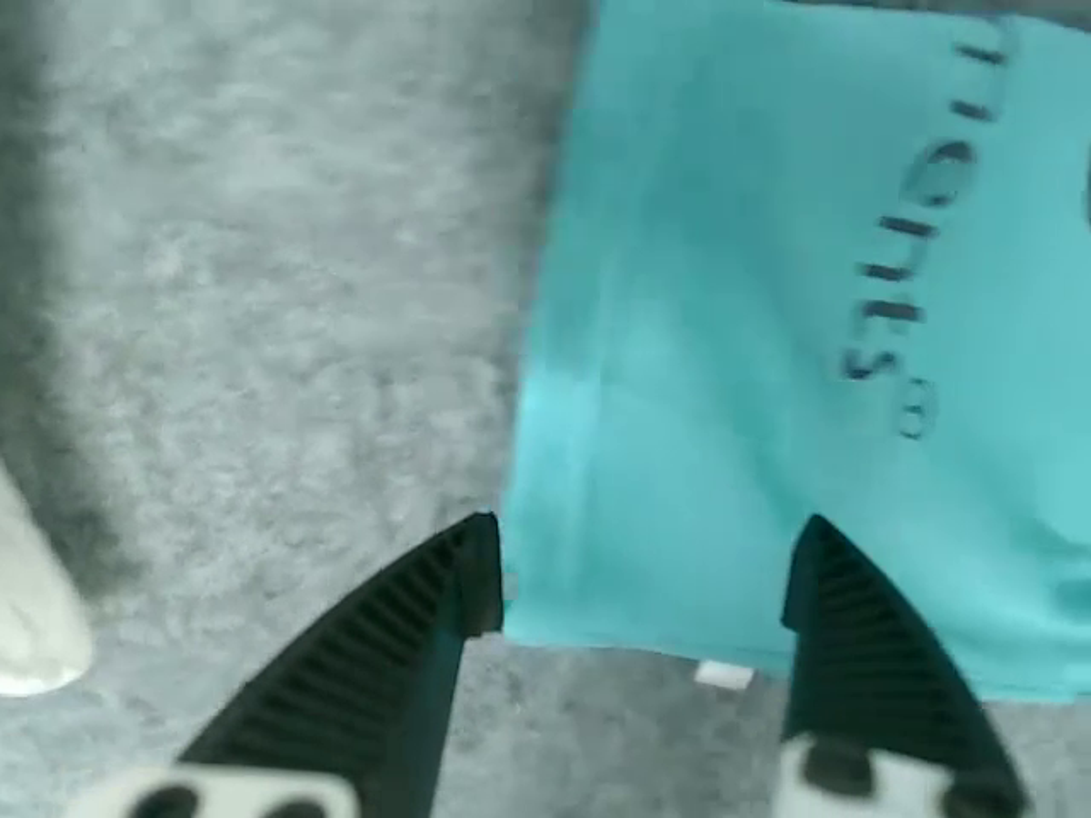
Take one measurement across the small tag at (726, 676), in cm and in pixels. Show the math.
True size ≈ 1.5 cm
Edges: (697, 670), (750, 681)
Apparent size = sqrt((750 - 697)^2 + (681 - 670)^2) = 54 px
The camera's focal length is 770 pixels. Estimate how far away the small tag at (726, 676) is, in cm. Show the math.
Distance from the camera = focal length * true size / apparent size = 770 * 1.5 / 54 = 21.4 cm
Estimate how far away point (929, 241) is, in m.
0.149
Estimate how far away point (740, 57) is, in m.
0.139
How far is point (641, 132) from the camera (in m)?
0.144
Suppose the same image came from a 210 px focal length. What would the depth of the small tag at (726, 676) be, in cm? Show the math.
Distance from the camera = focal length * true size / apparent size = 210 * 1.5 / 54 = 5.8 cm
